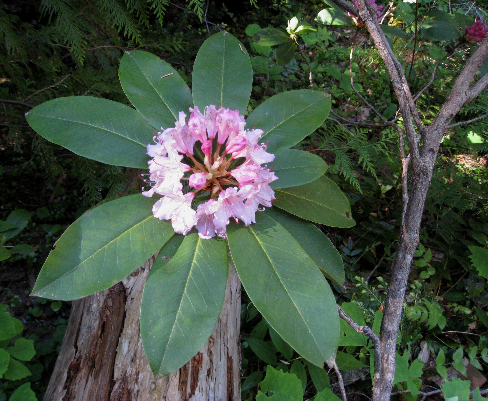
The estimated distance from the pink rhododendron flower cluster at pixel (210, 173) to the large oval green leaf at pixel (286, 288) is 14.3 centimeters.
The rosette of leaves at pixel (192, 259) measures 36.8 centimeters across.
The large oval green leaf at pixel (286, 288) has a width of 7.2 centimeters.
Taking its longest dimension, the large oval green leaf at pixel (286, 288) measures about 16.3 centimeters.
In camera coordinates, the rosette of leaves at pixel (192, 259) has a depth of 44.8 centimeters.
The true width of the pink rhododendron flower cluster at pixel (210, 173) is 13.0 centimeters.
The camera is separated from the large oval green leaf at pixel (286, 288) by 42.6 centimeters.
